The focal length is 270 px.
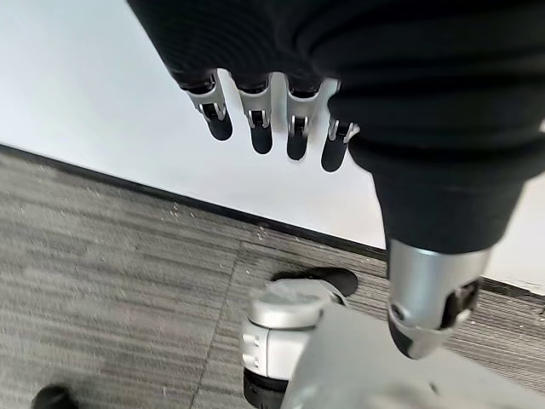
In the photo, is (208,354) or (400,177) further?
(208,354)

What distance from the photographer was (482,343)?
0.576 metres

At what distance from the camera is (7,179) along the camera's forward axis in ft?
1.655

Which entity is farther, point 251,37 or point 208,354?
point 208,354

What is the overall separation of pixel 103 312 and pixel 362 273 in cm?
51.3

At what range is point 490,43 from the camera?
0.134 feet

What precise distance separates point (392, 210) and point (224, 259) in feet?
1.629

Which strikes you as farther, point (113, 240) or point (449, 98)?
point (113, 240)

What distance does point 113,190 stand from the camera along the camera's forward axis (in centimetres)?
52.5

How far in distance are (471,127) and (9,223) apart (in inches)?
27.64

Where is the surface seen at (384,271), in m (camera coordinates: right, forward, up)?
(0.228, 0.572, -0.111)

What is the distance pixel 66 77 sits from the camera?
0.188 metres

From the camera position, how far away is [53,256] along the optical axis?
498 millimetres

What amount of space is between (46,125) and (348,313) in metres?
0.324

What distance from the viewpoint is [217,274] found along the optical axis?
0.530m

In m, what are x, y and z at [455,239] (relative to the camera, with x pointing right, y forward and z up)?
(0.040, 0.060, -0.004)

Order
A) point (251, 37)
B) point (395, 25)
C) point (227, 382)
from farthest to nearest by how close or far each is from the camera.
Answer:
1. point (227, 382)
2. point (251, 37)
3. point (395, 25)

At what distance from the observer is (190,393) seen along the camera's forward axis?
0.498 meters

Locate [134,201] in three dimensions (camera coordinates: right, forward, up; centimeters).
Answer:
(-28.4, 52.8, 3.7)

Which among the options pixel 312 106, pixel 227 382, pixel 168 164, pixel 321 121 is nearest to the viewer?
pixel 312 106

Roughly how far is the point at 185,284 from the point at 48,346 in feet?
0.858

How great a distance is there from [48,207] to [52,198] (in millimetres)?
17

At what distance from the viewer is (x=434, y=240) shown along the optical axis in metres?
0.062
